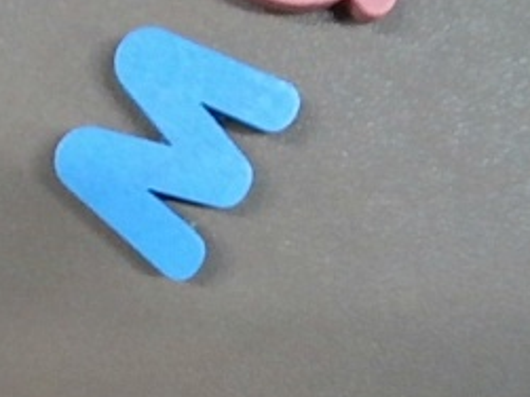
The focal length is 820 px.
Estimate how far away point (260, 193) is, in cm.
14.7
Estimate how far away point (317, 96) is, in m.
0.144
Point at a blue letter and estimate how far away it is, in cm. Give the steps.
Position in the image: (186, 85)
Edges: (113, 230), (224, 55)
Apparent size = √((224 - 113)² + (230 - 55)²) = 207 px
Real size ≈ 3.4 cm
Depth = focal length × real size / apparent size = 820 × 3.4 / 207 = 13.5 cm
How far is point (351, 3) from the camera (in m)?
0.137
